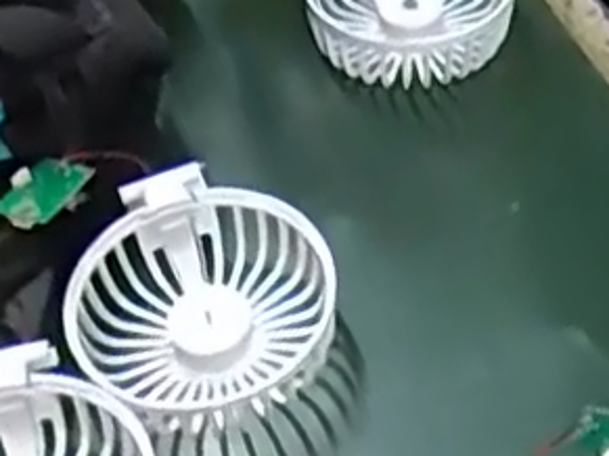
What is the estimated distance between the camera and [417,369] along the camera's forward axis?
0.438 m

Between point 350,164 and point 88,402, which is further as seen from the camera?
point 350,164

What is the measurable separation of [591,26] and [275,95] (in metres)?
0.141

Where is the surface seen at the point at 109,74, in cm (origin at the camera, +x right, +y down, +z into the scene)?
(-6.9, -5.5, 44.3)

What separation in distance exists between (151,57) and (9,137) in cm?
6.0

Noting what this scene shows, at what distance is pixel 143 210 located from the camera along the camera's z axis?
1.445ft

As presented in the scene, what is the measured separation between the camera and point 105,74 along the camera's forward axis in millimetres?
439

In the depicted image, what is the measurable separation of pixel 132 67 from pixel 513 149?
154mm

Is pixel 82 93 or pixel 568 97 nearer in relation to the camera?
pixel 82 93

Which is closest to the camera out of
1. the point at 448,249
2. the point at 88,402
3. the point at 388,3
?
the point at 88,402

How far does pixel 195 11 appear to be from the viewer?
1.895 feet

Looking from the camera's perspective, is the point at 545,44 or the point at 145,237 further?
the point at 545,44

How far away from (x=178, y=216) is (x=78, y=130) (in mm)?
58

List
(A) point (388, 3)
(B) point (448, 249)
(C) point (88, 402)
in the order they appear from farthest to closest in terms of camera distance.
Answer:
(A) point (388, 3) → (B) point (448, 249) → (C) point (88, 402)

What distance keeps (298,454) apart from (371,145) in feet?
0.439

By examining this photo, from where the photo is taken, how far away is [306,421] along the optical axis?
1.384ft

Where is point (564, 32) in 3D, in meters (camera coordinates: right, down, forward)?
(0.112, -0.084, 0.514)

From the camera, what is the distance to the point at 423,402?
1.412 ft

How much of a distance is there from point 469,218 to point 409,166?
0.113ft

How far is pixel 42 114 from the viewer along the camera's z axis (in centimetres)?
45.0

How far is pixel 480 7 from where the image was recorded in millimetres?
512

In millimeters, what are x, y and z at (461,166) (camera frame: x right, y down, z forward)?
(63, -25, 487)

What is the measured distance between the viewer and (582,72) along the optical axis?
50.2cm
